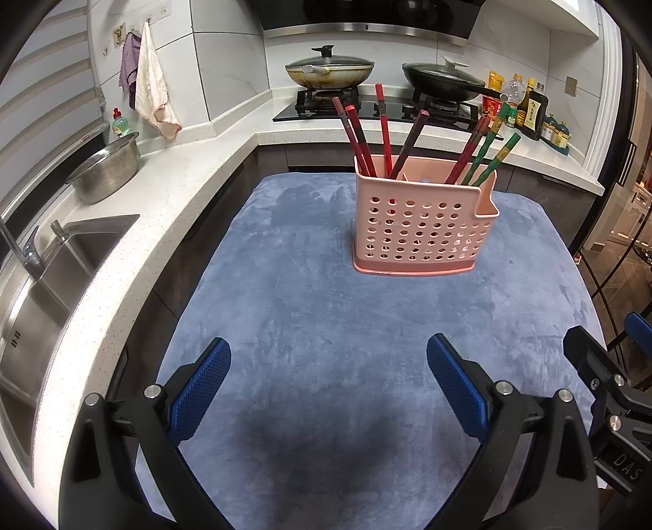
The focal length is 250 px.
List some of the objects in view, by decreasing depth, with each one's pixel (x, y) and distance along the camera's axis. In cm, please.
1. black gas stove: [310, 104]; 75.3 cm
2. black wok with lid: [327, 71]; 60.9 cm
3. black wok with lid: [446, 82]; 58.7 cm
4. pink plastic basket: [415, 224]; 26.8 cm
5. red chopstick: [482, 126]; 22.3 cm
6. green chopstick: [515, 138]; 17.5 cm
7. red chopstick: [351, 110]; 17.1 cm
8. green chopstick: [504, 109]; 16.8 cm

